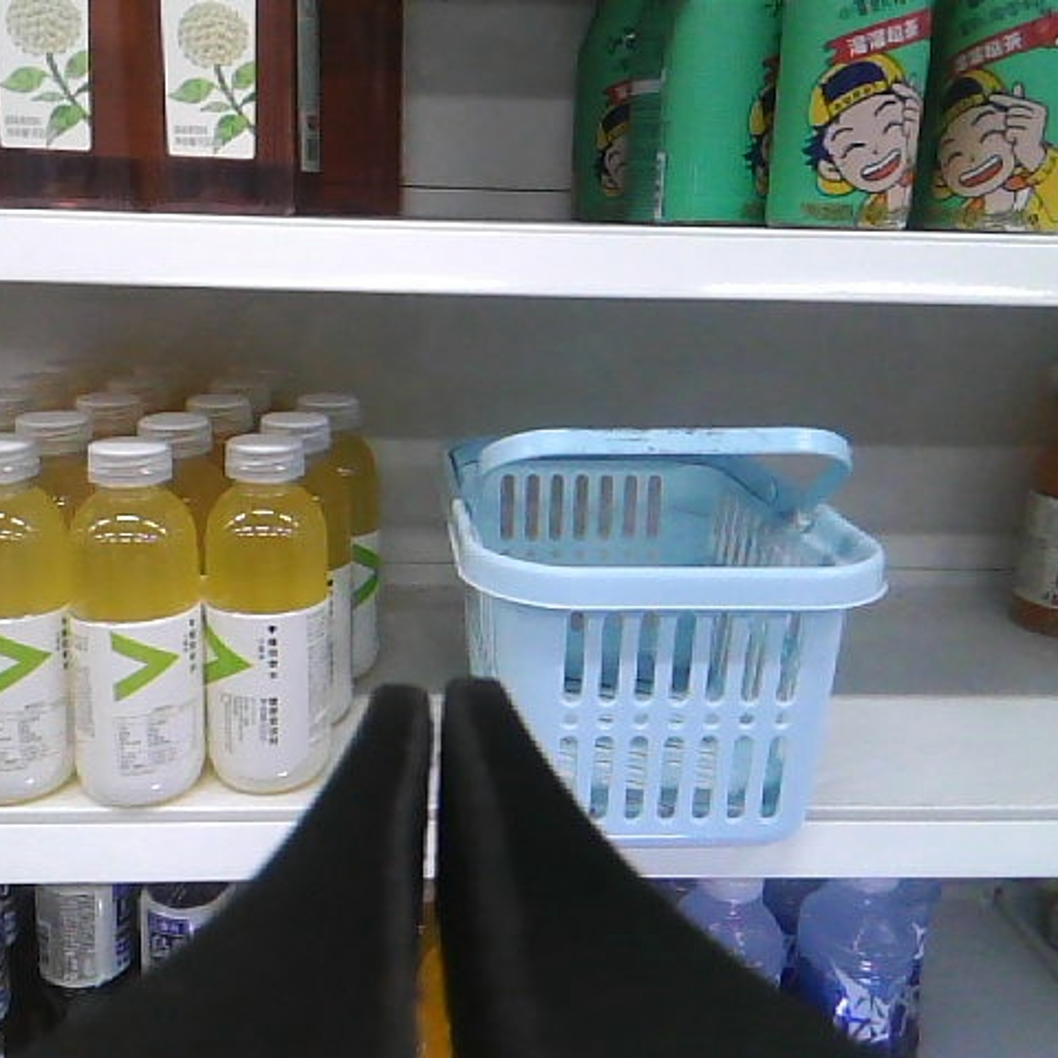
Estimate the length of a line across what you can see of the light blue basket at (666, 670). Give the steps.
Actual size: about 20.2 cm
Opposite edges: (664, 431), (668, 844)
Apparent size = sqrt((668 - 664)^2 + (844 - 431)^2) = 413 px
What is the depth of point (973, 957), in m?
0.91
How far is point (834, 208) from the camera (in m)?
0.51
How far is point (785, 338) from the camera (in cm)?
85.8
